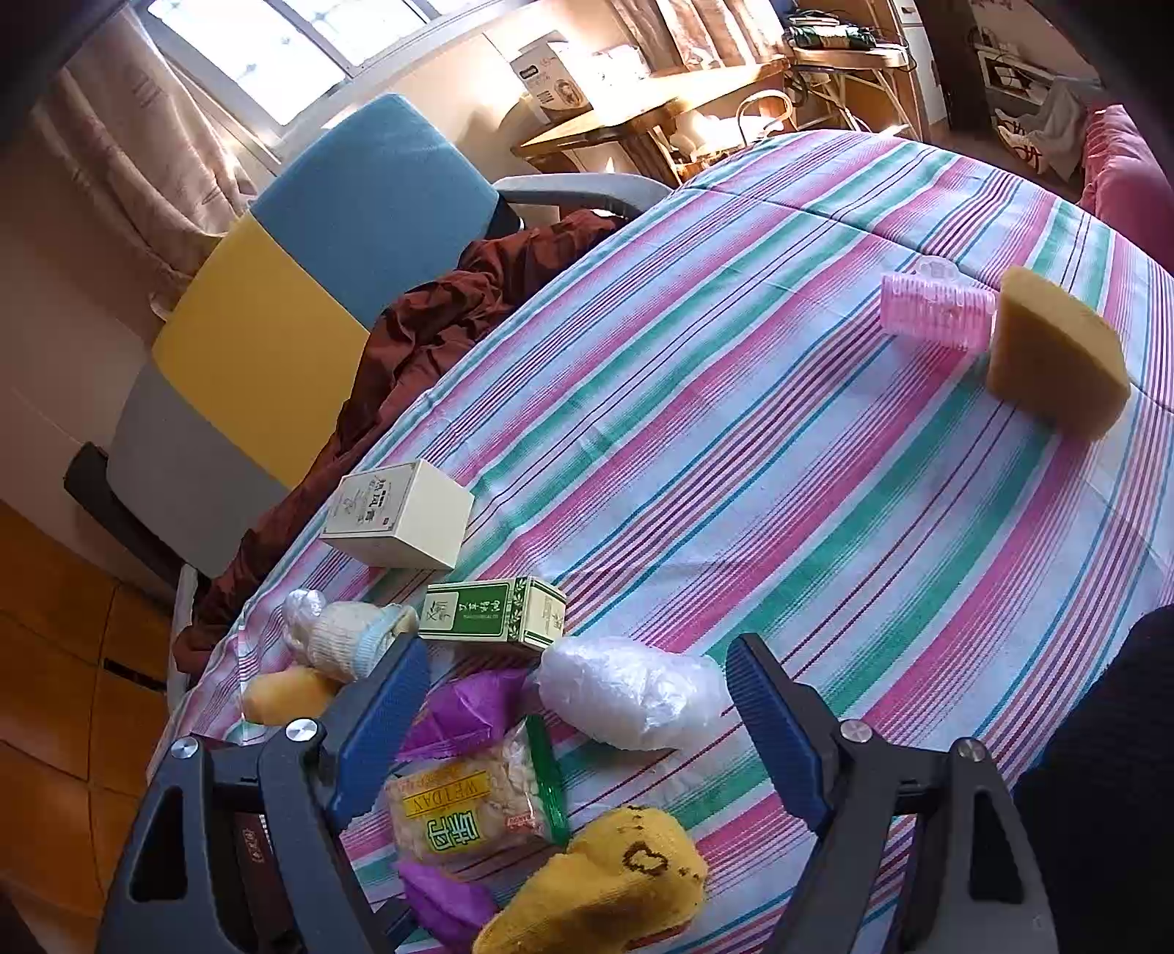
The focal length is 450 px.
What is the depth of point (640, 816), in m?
0.124
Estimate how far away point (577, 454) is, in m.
0.263
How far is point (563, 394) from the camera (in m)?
0.295
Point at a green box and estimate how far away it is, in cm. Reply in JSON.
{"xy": [519, 610], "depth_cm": 19.3}
